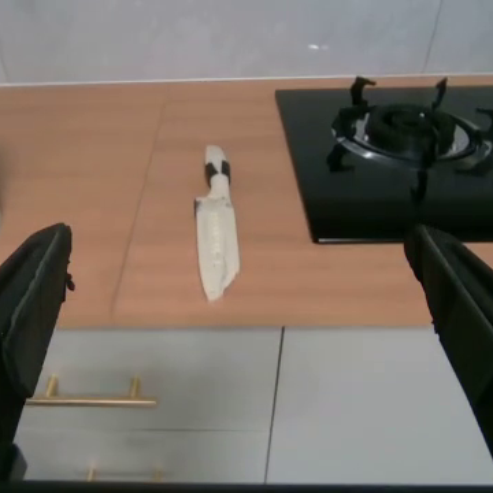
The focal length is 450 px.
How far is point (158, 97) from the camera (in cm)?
80.5
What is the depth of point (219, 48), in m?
0.835
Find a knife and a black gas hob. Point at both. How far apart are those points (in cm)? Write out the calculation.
Knife: at (217, 240), depth ≈ 47.1 cm
Black gas hob: at (484, 192), depth ≈ 55.2 cm
Offset in the image plane ≈ 33.6 cm
Depth offset = 55.2 − 47.1 = 8.1 cm
Distance = √(offset in the image plane² + depth offset²) = √(33.6² + 8.1²) = 34.6 cm
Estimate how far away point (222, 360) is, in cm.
48.1
